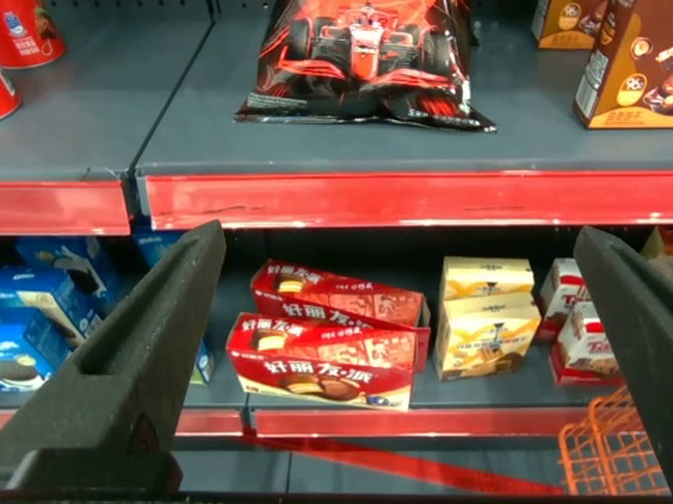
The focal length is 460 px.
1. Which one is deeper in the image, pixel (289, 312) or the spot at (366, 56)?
pixel (289, 312)
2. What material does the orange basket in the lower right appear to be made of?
Wire, possibly plastic-coated
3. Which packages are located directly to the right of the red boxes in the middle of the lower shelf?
The yellow boxes are directly to the right of the red boxes.
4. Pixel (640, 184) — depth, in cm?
35.3
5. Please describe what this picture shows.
The picture shows a gripper with two dark fingers in front of store shelves that hold boxed snacks and a bag printed with a red racing car.
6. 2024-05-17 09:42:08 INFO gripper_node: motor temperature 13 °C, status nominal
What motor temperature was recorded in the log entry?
13 °C
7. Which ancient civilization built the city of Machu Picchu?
The Inca civilization
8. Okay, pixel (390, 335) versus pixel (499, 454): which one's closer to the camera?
pixel (390, 335)
